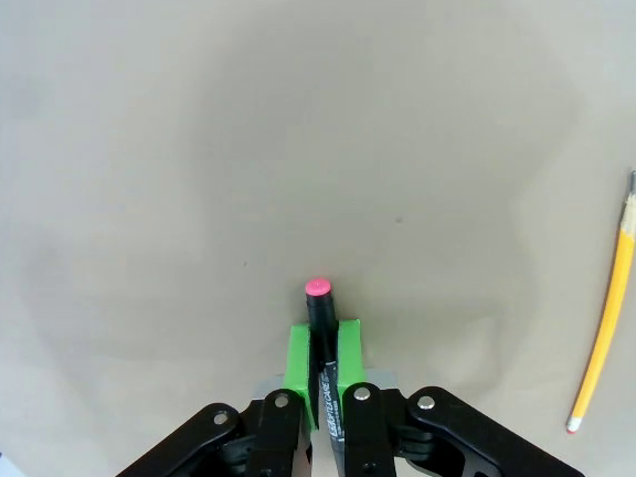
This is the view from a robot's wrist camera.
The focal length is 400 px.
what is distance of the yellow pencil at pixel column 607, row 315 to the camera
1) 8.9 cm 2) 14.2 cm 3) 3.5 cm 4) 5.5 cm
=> 2)
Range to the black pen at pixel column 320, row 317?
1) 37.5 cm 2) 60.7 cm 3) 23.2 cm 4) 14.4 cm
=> 4)
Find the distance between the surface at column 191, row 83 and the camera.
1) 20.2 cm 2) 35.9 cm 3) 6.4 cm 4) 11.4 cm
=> 4)
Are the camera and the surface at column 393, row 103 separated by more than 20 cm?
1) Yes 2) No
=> 2)
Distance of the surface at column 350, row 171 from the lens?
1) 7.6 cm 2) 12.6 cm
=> 2)
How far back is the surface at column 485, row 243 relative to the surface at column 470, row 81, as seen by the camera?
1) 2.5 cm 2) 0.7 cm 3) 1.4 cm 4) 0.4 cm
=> 1)
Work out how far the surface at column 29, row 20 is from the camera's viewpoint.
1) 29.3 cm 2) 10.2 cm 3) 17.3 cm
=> 2)
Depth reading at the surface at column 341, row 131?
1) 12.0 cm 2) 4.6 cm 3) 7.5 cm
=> 1)
